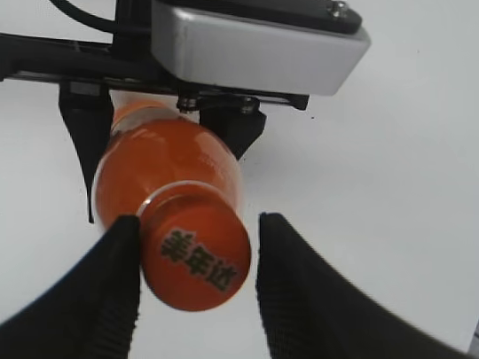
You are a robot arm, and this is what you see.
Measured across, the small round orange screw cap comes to 1.1 inches.
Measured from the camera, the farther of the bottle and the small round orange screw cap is the bottle.
